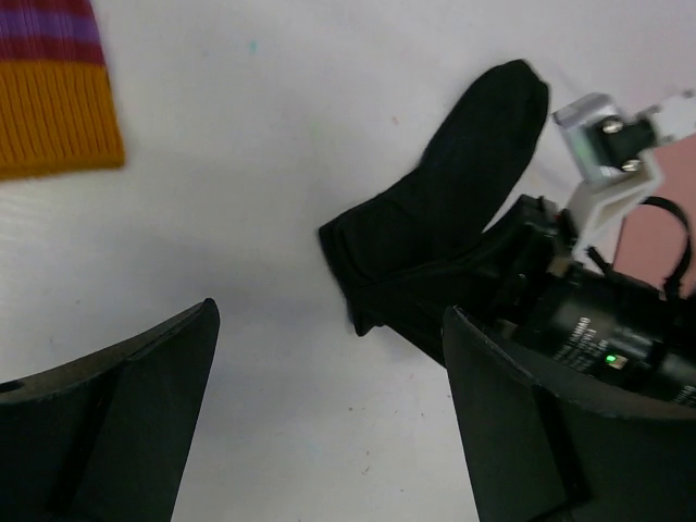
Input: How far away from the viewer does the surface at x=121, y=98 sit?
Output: The depth at the surface at x=121, y=98 is 0.203 m.
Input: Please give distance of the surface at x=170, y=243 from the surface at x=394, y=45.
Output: distance from the surface at x=170, y=243 to the surface at x=394, y=45 is roughly 0.194 m
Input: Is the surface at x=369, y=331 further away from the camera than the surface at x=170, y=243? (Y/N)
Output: Y
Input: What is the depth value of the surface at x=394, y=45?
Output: The z-distance from the camera to the surface at x=394, y=45 is 0.284 m.
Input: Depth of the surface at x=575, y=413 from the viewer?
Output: From where the picture was taken, the surface at x=575, y=413 is about 0.063 m away.
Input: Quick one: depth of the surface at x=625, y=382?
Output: The distance between the lens and the surface at x=625, y=382 is 0.212 m.
